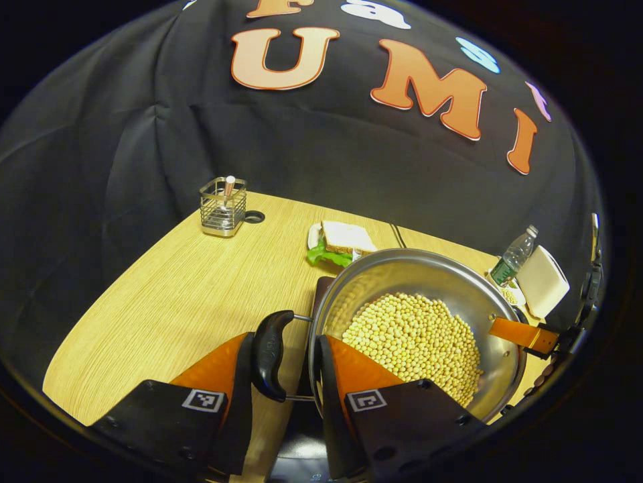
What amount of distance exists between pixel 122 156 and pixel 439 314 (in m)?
0.773

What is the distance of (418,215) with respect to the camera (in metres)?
0.644

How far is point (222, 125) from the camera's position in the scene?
519mm

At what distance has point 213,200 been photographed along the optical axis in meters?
0.338

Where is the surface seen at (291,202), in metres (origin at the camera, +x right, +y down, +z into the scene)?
(-0.081, -0.125, 0.587)

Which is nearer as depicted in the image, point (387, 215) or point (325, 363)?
point (325, 363)

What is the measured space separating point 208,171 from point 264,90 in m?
0.372

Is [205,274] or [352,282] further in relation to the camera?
[205,274]

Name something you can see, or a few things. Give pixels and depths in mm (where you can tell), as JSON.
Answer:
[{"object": "plate", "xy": [314, 236], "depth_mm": 441}, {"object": "wooden table", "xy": [175, 295], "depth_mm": 236}, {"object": "steel pot", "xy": [423, 272], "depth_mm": 255}, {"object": "wire utensil holder", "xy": [222, 206]}, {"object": "pot wall", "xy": [335, 302], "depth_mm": 181}]

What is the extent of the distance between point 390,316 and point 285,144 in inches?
22.07

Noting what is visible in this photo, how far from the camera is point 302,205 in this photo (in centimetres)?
58.3

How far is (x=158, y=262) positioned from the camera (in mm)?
270

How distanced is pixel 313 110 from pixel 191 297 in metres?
0.576

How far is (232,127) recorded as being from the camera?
20.75 inches

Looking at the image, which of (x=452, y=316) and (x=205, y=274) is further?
(x=205, y=274)

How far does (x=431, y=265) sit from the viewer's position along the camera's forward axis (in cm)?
25.1

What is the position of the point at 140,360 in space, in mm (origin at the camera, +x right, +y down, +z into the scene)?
(-192, 156, 138)

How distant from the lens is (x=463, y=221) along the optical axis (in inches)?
24.47
